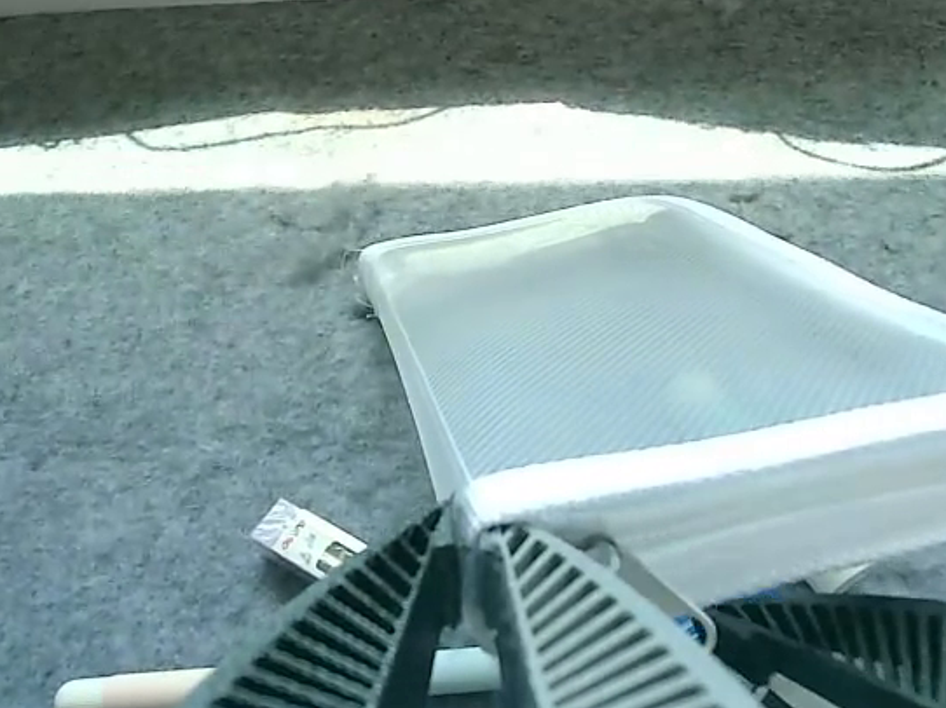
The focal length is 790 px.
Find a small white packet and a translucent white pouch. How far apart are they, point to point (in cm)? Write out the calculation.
Small white packet: at (295, 534), depth: about 25.1 cm
Translucent white pouch: at (894, 436), depth: about 13.8 cm
Gap in the image plane: about 13.7 cm
Depth gap = 25.1 - 13.8 = 11.3 cm
Straight-line distance = sqrt(gap in the image plane^2 + depth gap^2) = sqrt(13.7^2 + 11.3^2) = 17.8 cm
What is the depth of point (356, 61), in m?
0.42
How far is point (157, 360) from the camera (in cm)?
31.4
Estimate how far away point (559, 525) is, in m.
0.13
